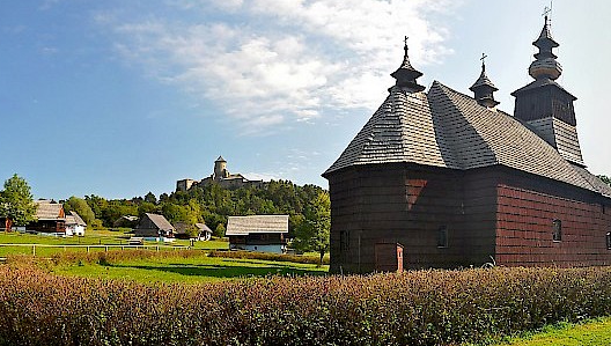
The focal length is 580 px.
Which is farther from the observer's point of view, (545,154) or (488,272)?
(545,154)

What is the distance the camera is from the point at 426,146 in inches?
979

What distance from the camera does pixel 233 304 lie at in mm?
9960

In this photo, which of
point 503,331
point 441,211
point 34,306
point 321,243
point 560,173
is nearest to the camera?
point 34,306

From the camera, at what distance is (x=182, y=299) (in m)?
10.1

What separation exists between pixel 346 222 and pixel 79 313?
600 inches

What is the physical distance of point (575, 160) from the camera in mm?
39559

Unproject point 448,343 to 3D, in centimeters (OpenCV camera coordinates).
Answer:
(300, 357, 1232)

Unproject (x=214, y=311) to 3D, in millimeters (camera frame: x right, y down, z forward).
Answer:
(-1519, 2322, 9770)

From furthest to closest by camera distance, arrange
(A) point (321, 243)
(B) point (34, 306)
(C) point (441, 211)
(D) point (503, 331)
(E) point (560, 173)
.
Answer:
(A) point (321, 243)
(E) point (560, 173)
(C) point (441, 211)
(D) point (503, 331)
(B) point (34, 306)

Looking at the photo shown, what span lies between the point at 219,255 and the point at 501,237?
30.0 meters

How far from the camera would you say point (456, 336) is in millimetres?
12450

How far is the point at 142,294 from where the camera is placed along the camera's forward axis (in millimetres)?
10307

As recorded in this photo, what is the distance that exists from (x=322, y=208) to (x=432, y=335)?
1635 inches

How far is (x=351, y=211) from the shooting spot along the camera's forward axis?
24.1 meters

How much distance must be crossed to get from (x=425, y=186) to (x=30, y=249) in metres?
27.3

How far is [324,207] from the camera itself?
53576mm

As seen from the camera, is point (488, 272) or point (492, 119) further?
point (492, 119)

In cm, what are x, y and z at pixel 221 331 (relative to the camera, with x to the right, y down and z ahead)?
(-138, 261, 961)

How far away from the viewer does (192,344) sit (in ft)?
31.3

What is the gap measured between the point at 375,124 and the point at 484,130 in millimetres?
5306

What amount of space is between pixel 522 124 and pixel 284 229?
44.5 m

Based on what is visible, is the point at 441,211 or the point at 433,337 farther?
the point at 441,211
